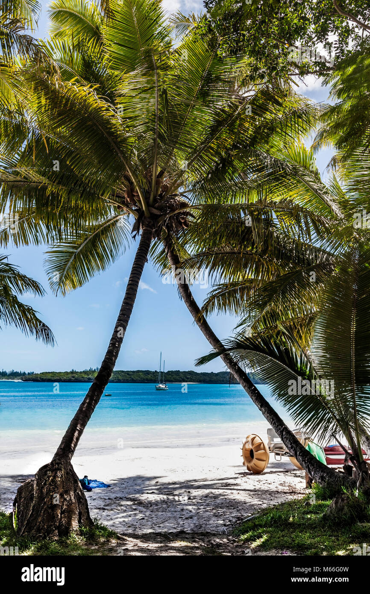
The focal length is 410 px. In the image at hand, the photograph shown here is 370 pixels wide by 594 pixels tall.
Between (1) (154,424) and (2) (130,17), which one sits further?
(1) (154,424)

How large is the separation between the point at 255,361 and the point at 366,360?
77.5 inches

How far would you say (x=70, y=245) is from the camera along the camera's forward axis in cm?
969

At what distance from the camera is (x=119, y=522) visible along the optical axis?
23.6 ft

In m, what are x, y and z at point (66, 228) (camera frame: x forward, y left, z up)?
(8.75, 2.54, 1.47)

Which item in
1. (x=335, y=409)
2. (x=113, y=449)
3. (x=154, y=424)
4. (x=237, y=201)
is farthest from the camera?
(x=154, y=424)

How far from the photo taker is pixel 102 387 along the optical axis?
6336mm

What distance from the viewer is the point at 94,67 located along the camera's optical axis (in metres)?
8.43

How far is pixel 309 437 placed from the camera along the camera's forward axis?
6.40 meters

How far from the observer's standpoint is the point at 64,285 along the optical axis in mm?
9992

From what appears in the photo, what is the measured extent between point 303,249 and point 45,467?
5.54 metres

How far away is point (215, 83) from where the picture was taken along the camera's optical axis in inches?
268

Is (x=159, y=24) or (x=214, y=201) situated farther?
(x=214, y=201)

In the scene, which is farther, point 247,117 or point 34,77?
point 247,117

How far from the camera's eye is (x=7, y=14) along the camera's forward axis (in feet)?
17.8

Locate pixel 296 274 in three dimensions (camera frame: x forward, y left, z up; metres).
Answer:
(6.96, -1.89, 0.39)

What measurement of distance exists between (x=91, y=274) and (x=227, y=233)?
3919mm

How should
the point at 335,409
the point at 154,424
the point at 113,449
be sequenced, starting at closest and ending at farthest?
the point at 335,409 → the point at 113,449 → the point at 154,424

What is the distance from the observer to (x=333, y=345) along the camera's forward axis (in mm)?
5340

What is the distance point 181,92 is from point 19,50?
2.58 m

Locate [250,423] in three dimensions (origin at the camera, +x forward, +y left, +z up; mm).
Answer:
(41344, -6621, -12746)

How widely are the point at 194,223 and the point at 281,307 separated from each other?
2.48 m

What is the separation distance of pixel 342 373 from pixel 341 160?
3.91m
